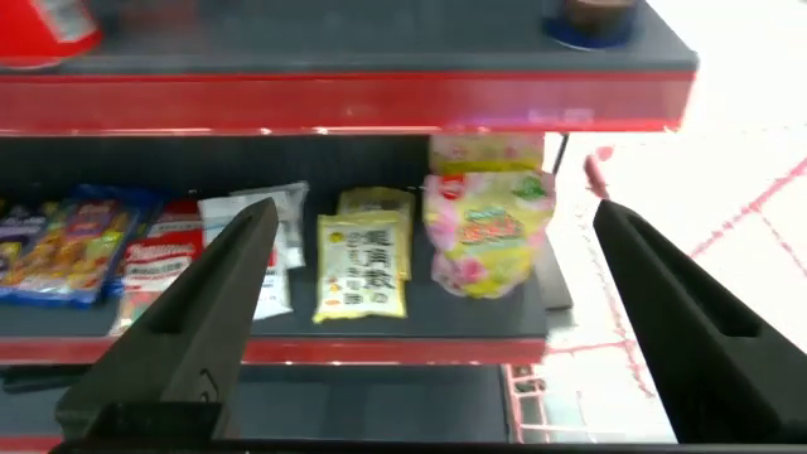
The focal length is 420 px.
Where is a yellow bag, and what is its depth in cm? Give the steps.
Pixel: (363, 267)
Opposite edges: (319, 268), (398, 263)
Span in pixels = √((398 − 319)² + (268 − 263)²) = 79 px
Physical span ≈ 12.1 cm
Depth = focal length × physical span ÷ span in pixels = 420 × 12.1 ÷ 79 = 64.3 cm
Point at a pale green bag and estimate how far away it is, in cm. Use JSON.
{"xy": [486, 233], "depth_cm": 54.3}
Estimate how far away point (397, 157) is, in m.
0.701
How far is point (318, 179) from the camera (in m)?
0.744
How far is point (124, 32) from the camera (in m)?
0.306
